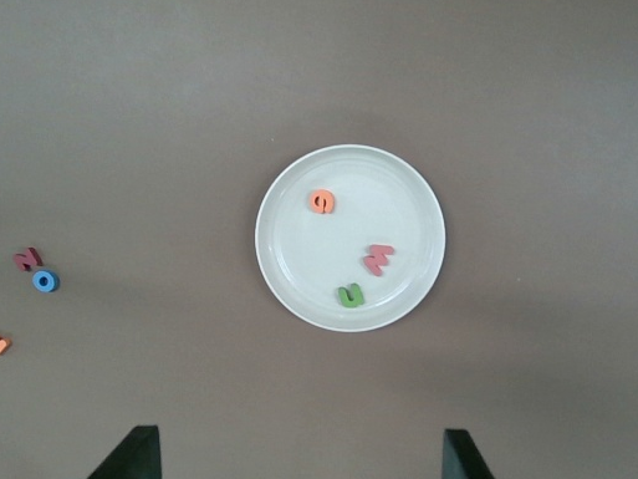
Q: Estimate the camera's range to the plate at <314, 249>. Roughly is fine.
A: 53 cm
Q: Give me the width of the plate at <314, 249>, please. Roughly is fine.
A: 20 cm
